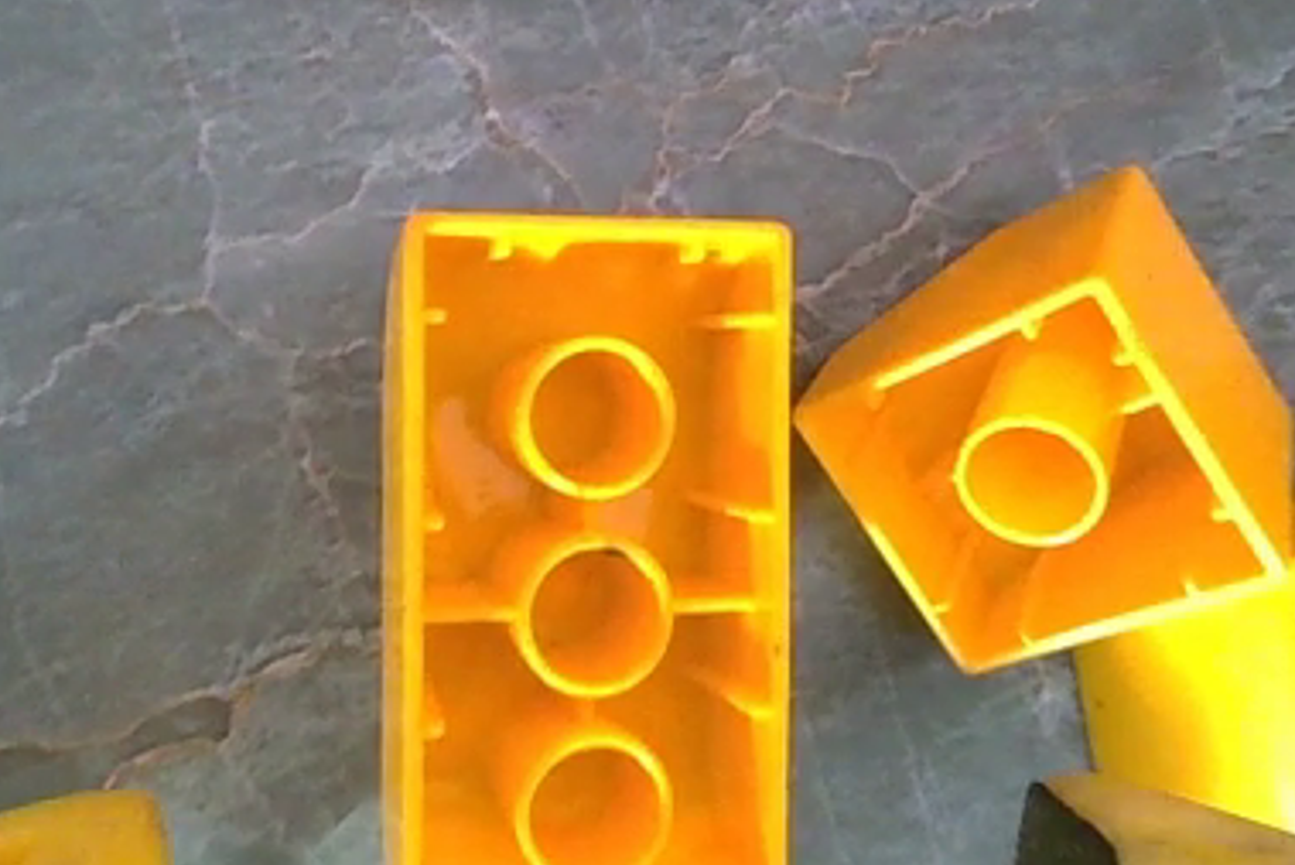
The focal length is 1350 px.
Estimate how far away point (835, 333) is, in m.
0.14
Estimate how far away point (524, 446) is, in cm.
10.7
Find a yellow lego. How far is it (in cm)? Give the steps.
Location: (1050, 435)
Edges: (949, 265), (1164, 619)
Size in pixels = sqrt((1164 - 949)^2 + (619 - 265)^2) = 414 px
Real size: about 3.8 cm
Distance = focal length * real size / size in pixels = 1350 * 3.8 / 414 = 12.4 cm
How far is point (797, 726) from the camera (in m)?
0.14
